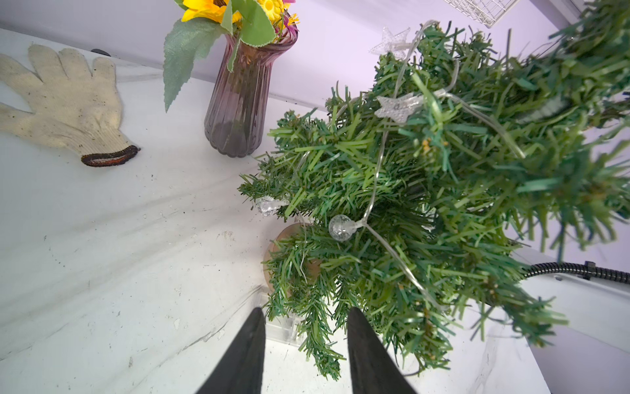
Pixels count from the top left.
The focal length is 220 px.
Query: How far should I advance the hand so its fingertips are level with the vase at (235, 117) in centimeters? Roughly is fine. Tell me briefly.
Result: 29cm forward.
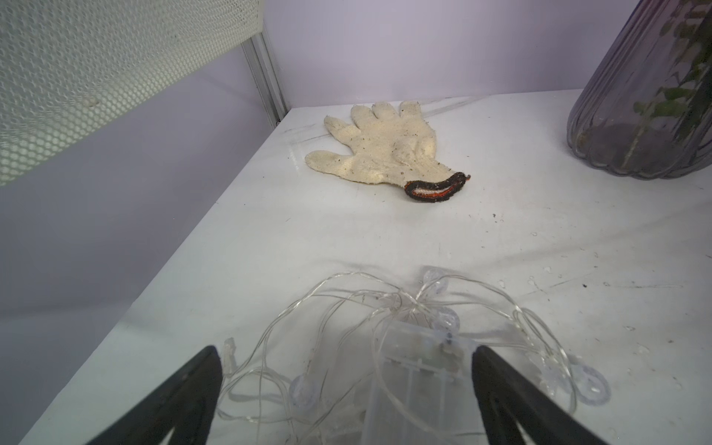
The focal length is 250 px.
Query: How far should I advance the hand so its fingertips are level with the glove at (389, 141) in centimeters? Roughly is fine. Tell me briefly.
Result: 25cm forward.
